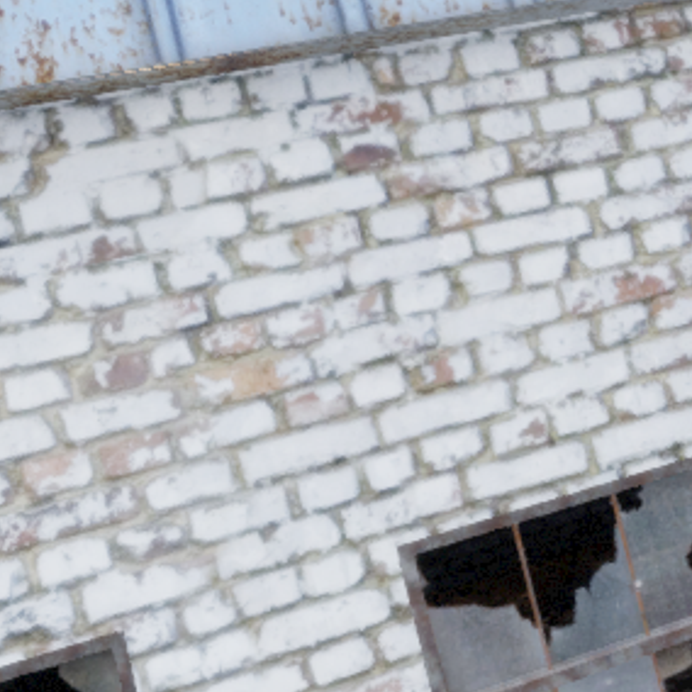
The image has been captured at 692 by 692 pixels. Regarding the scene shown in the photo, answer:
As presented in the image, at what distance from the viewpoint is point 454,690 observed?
33.4ft

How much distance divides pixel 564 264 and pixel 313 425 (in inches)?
74.8

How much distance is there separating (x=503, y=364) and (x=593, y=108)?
72.6 inches

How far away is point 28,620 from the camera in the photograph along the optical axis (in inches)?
197

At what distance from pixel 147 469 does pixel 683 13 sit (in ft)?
15.1

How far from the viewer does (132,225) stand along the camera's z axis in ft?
16.5

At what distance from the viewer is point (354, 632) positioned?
495cm

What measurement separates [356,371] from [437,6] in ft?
7.63

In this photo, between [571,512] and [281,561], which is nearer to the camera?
[281,561]

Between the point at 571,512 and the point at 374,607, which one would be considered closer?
the point at 374,607

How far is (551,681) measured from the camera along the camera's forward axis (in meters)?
4.95

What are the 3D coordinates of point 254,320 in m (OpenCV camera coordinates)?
(-0.51, -0.17, 5.00)

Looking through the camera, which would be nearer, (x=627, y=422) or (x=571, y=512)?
(x=627, y=422)

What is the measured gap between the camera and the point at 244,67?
4980mm

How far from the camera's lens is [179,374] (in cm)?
500

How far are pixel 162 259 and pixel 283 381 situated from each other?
3.37 feet

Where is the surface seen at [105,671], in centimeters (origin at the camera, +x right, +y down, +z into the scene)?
(-370, 526, 1429)

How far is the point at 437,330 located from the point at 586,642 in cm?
714

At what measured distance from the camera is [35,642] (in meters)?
5.00

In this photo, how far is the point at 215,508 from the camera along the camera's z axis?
4.98 metres

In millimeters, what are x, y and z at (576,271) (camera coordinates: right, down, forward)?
(1533, -497, 4958)
